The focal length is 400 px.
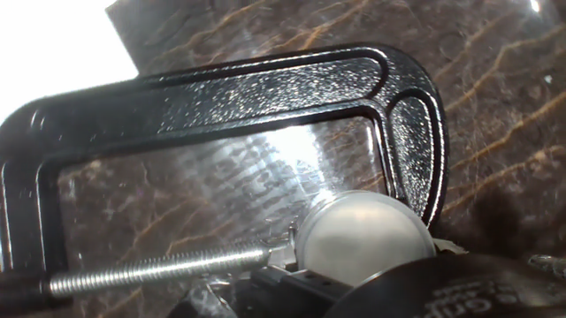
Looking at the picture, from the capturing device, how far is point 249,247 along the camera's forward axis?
0.817ft

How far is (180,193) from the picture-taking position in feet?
0.882

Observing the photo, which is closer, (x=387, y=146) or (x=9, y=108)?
(x=387, y=146)

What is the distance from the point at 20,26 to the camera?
279 mm

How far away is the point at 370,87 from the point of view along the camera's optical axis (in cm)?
25.5

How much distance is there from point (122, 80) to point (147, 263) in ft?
0.394

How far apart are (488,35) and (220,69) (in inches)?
7.10

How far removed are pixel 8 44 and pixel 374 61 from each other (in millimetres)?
252

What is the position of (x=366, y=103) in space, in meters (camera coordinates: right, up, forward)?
(0.049, 0.037, 0.253)

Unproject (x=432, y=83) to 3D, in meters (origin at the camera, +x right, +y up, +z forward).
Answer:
(0.091, 0.050, 0.254)

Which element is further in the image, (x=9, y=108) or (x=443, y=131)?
(x=9, y=108)

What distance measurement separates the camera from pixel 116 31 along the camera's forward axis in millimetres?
277

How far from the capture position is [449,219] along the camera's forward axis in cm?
26.3

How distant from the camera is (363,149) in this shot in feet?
0.877

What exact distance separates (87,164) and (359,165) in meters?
0.183

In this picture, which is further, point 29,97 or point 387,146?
point 29,97

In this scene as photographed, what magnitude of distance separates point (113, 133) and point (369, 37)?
0.181 meters

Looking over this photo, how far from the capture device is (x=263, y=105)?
259 mm

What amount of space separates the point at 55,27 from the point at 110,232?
0.483 feet

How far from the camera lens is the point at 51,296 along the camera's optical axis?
0.249 m

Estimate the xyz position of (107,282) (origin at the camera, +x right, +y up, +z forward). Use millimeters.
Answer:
(-113, -75, 251)
